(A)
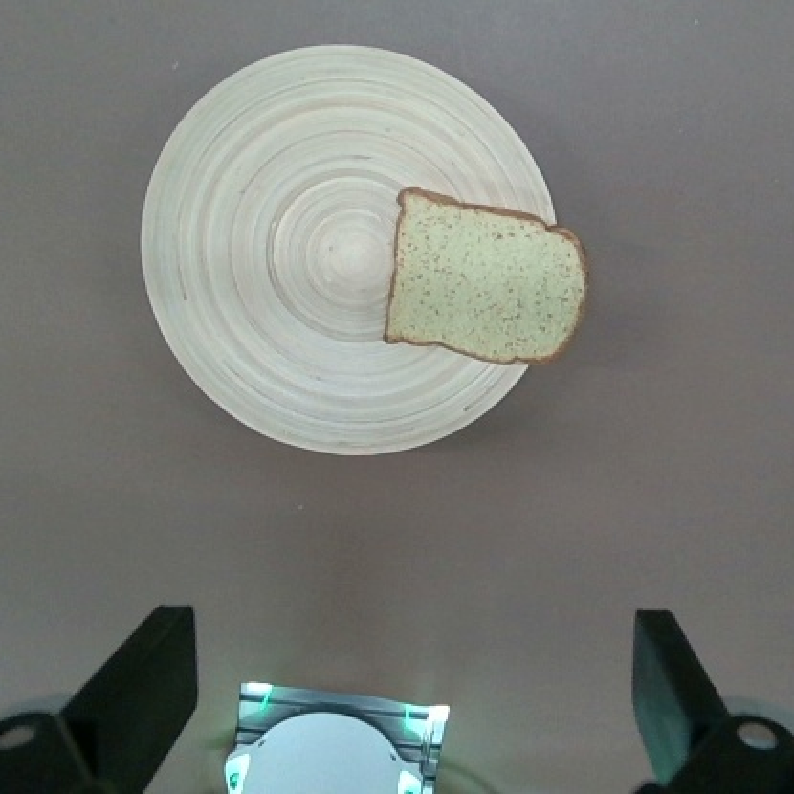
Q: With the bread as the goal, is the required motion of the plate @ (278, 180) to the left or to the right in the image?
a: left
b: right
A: b
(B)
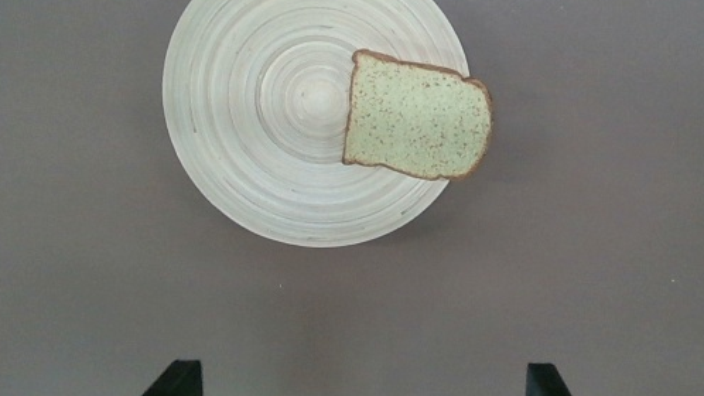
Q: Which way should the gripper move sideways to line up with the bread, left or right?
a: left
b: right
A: b
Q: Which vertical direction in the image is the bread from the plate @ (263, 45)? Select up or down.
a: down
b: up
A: a
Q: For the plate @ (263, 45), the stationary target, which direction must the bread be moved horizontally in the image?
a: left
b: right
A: a
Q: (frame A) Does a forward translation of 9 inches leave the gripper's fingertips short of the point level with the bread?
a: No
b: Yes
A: b
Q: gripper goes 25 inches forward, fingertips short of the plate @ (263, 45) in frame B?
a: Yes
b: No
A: b
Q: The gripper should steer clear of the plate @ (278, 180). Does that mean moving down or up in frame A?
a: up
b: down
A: b
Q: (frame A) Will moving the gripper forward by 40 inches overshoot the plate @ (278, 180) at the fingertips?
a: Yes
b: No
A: a
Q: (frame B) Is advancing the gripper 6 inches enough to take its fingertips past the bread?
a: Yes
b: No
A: b
